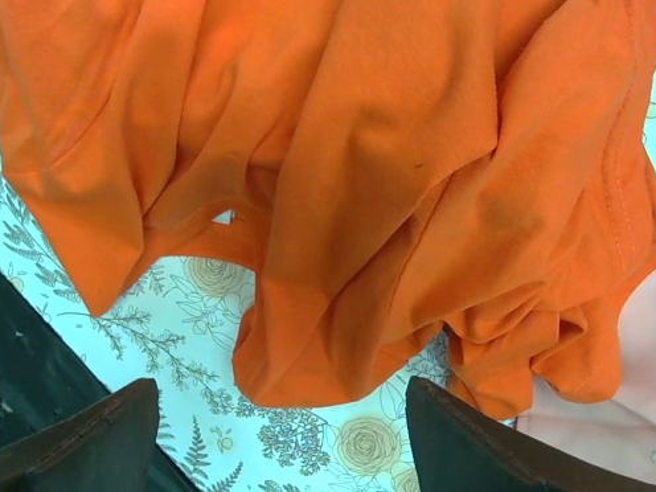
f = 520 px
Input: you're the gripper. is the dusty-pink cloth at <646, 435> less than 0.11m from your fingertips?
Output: No
